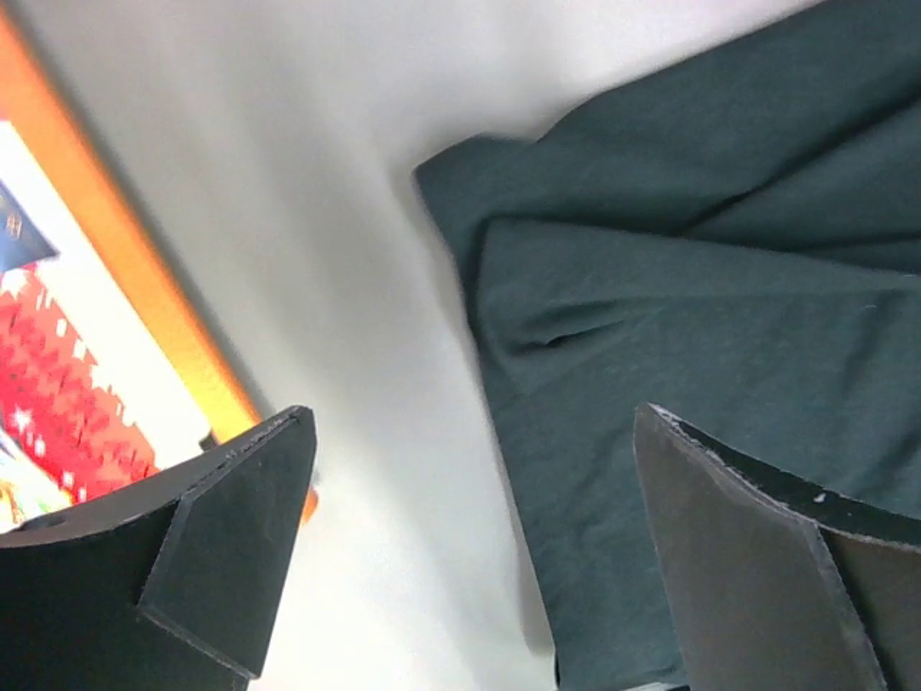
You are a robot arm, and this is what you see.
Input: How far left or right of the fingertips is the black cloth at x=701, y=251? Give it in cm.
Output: 8.9 cm to the right
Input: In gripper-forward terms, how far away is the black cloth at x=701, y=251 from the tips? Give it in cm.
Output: around 8.8 cm
